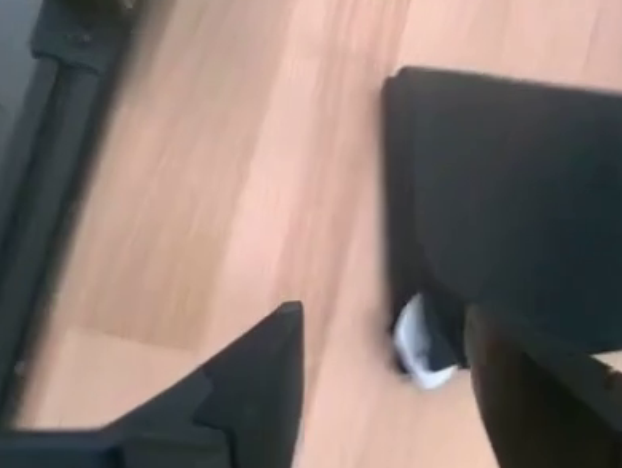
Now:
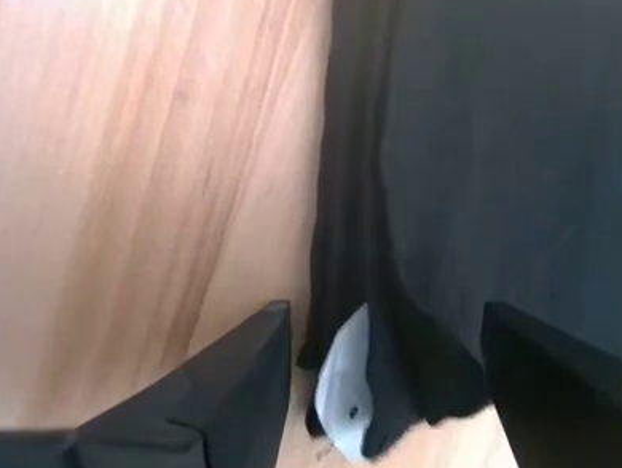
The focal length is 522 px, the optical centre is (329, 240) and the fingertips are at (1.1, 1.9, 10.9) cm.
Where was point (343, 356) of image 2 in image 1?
[411, 322]
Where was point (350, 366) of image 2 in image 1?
[415, 328]
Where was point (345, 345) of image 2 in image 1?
[411, 316]
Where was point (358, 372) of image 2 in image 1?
[417, 333]
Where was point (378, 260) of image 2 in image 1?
[421, 269]
